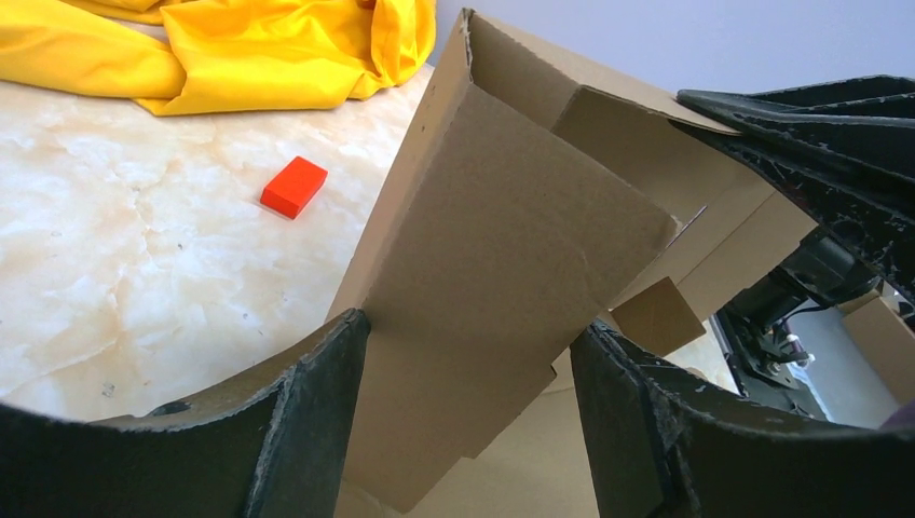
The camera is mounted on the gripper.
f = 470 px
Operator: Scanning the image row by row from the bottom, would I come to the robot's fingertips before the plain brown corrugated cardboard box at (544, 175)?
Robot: yes
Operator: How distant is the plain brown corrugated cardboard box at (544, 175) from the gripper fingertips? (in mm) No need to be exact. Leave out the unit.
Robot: 58
